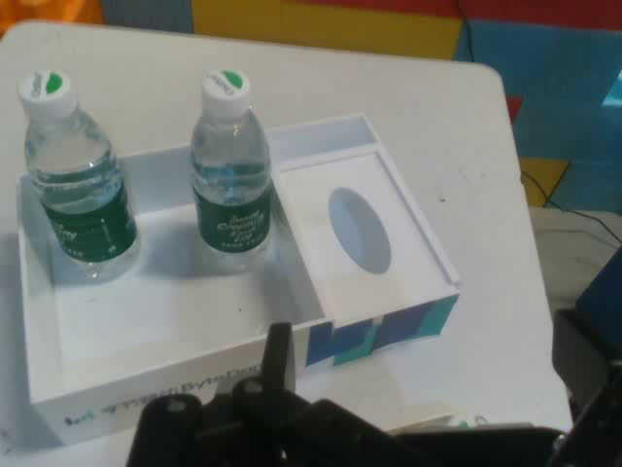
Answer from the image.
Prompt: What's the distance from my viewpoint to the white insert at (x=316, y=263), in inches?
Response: about 17.3 in

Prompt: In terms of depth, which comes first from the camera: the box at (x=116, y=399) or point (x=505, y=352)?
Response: the box at (x=116, y=399)

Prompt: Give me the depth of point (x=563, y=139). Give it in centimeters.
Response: about 121.8 cm

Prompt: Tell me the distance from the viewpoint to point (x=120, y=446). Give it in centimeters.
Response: about 41.9 cm

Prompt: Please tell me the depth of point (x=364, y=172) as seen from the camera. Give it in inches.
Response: about 19.6 in

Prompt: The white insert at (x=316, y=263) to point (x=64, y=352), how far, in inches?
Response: about 8.1 in

